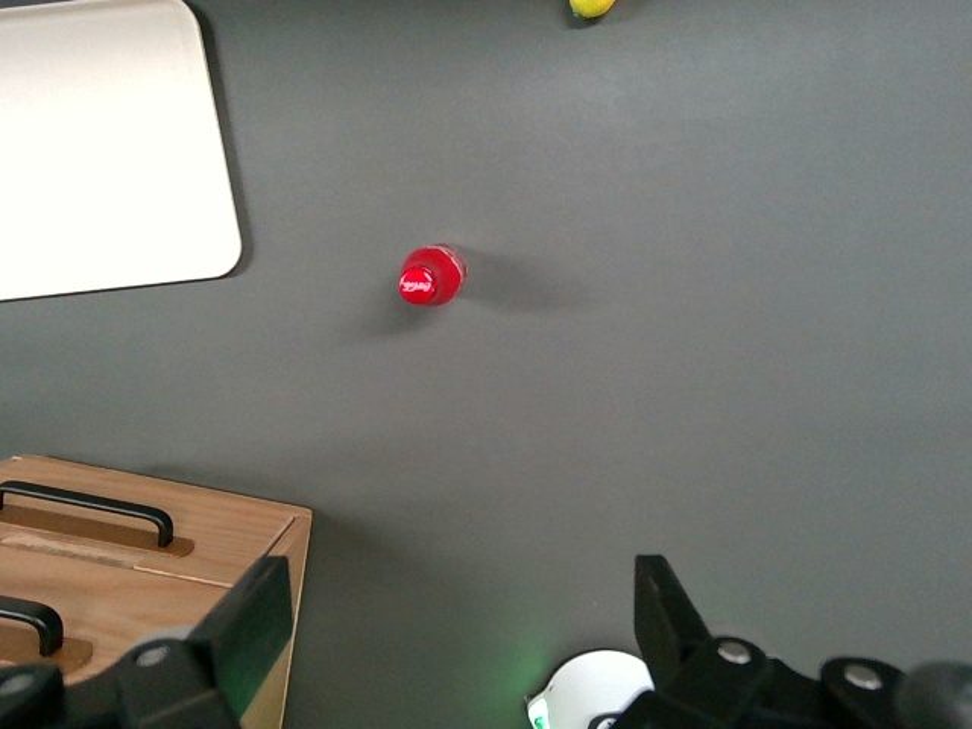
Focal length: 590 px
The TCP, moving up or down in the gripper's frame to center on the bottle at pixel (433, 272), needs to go 0.086 meters up.
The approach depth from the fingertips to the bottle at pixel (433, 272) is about 0.313 meters.
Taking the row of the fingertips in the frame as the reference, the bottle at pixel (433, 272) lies above it.
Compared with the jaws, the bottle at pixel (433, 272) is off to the left.
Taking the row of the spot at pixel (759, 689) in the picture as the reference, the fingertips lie above it.
